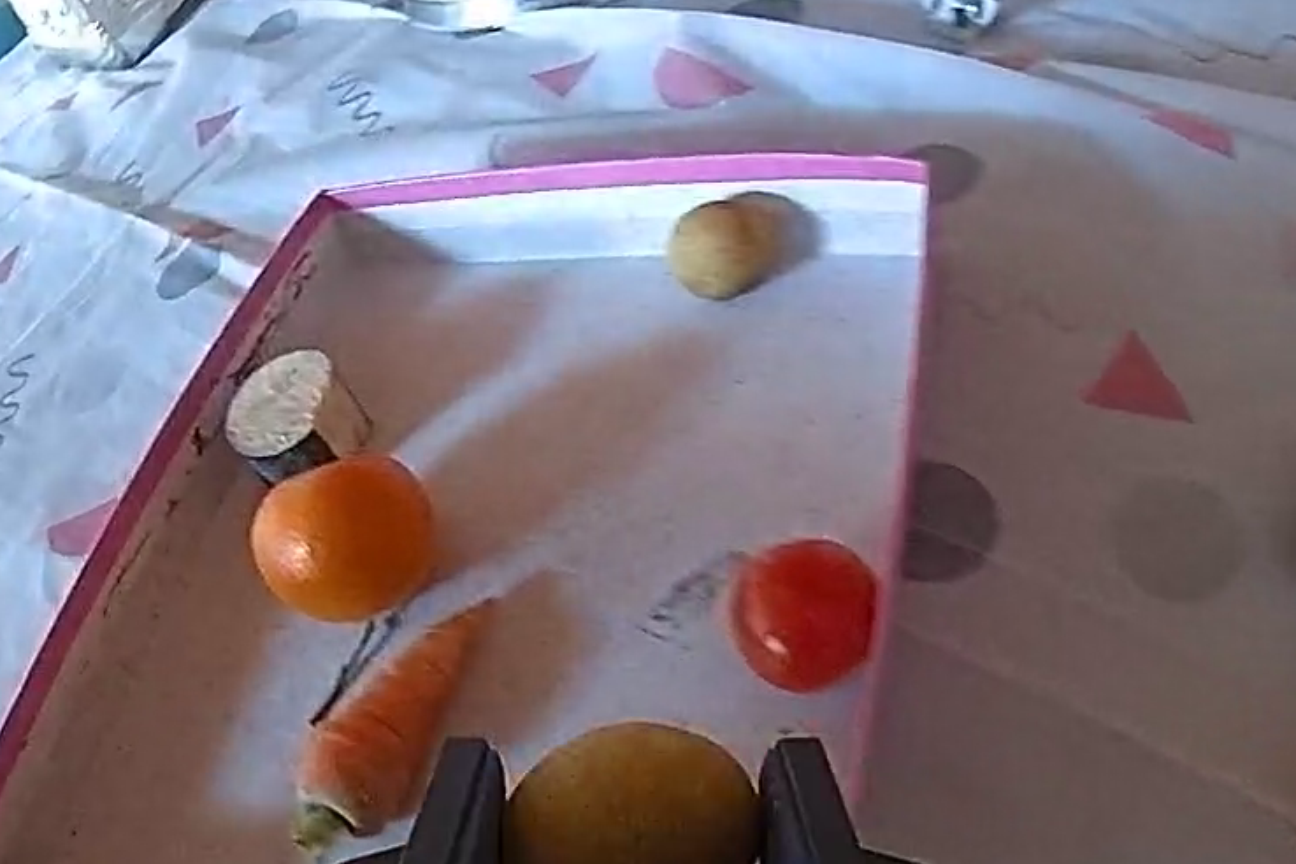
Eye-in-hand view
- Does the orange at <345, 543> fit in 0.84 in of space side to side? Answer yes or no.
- no
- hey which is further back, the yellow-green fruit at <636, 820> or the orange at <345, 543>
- That's the orange.
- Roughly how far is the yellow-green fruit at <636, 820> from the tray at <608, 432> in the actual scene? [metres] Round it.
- About 0.16 m.
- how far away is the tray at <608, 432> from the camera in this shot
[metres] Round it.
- Its depth is about 0.26 m.
